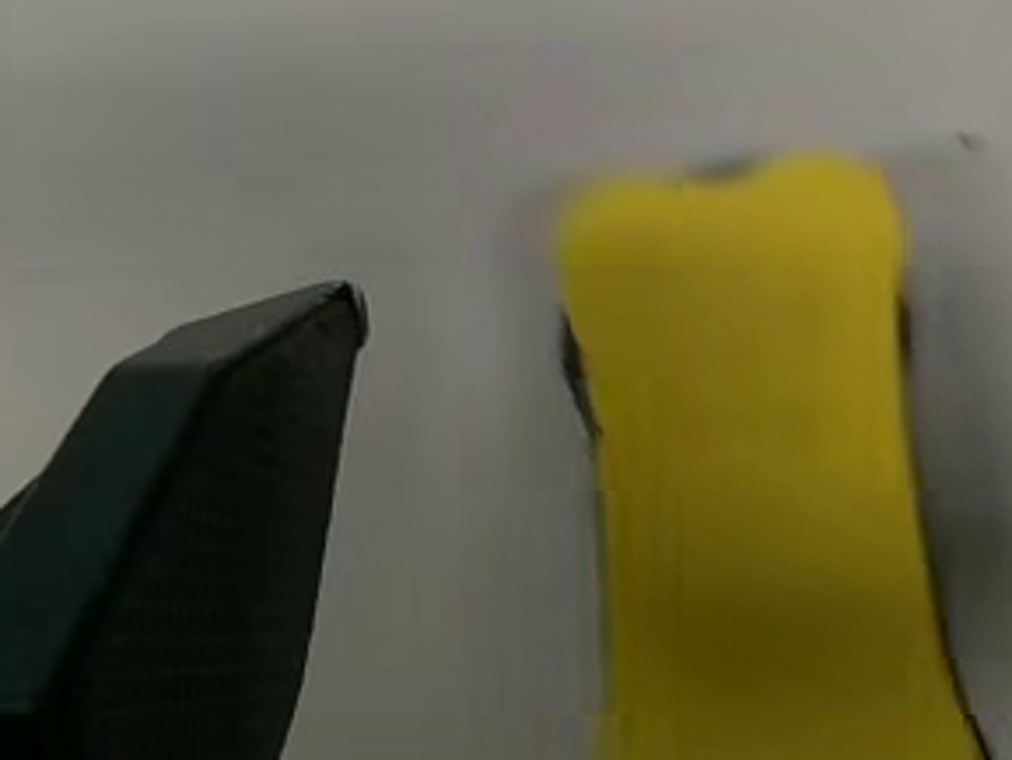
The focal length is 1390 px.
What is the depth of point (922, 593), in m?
0.118
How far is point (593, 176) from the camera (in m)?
0.149
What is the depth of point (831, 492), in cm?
12.2
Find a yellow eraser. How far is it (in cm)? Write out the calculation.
Pixel: (775, 555)
Edge pixels: (601, 584), (928, 541)
Span in the image = √((928 - 601)² + (584 - 541)²) = 330 px
Real span ≈ 2.8 cm
Depth = focal length · real span / span in the image = 1390 · 2.8 / 330 = 11.8 cm
